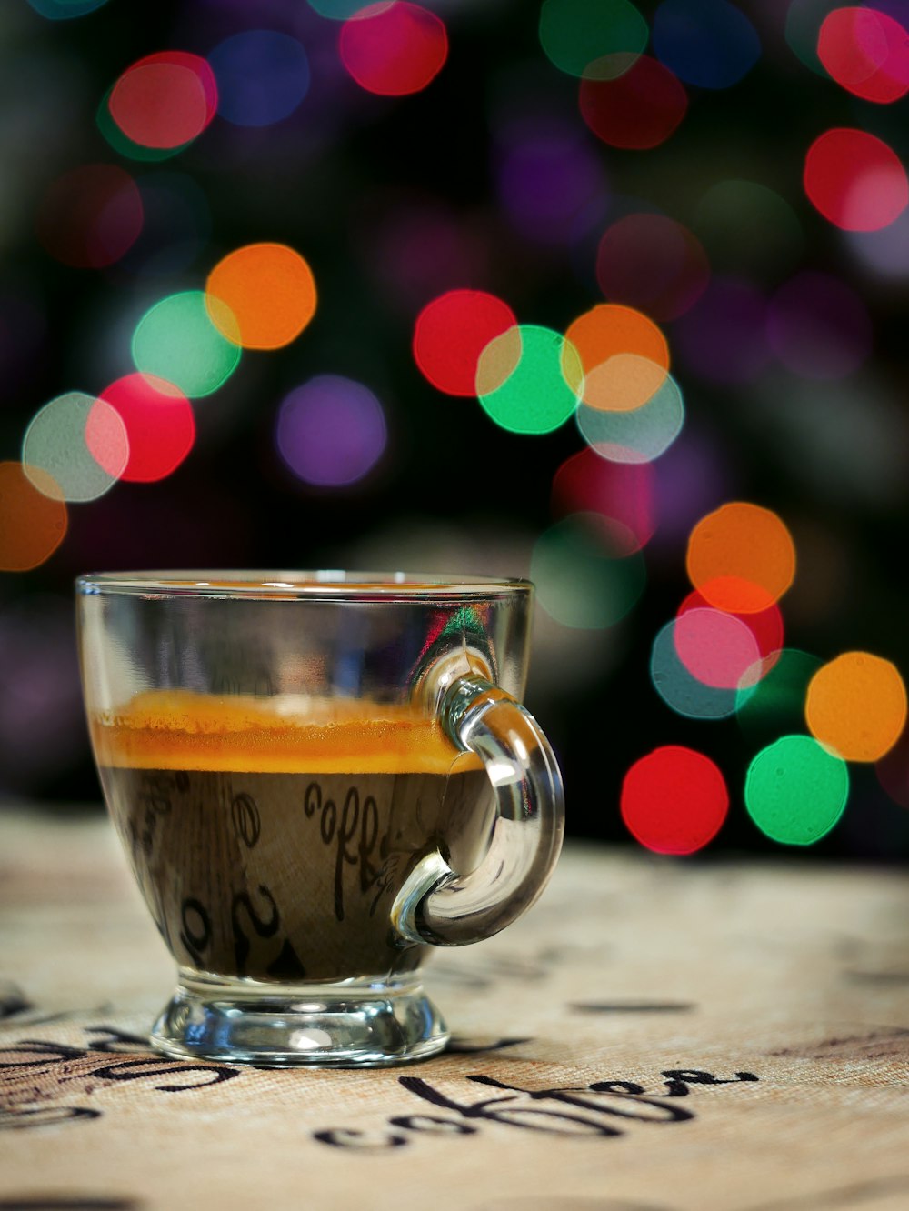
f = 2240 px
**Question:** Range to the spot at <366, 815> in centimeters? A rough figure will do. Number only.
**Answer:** 31

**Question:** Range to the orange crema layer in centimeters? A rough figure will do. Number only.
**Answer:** 31

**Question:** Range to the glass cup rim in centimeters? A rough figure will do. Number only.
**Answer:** 31

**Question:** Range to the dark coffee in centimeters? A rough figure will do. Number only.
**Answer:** 31

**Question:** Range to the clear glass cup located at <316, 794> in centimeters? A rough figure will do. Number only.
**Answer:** 31

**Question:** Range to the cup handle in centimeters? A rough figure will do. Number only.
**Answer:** 30

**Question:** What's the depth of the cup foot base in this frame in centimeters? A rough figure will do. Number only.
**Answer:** 31

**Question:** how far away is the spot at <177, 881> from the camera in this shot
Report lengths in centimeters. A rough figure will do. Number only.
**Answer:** 32

